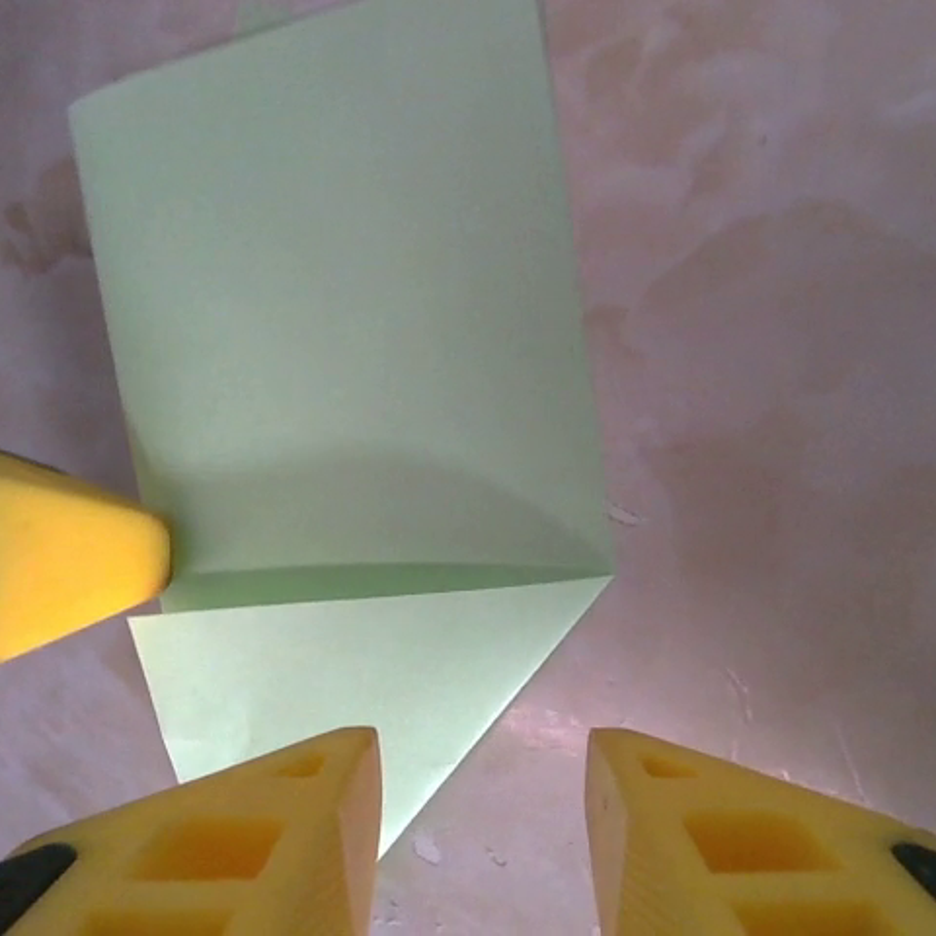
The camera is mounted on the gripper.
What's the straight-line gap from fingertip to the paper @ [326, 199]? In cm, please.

roughly 10.8 centimeters

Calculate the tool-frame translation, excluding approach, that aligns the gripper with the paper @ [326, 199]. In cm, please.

left 3.0 centimeters, up 5.6 centimeters

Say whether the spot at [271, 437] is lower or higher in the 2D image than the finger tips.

higher

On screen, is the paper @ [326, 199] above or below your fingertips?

above

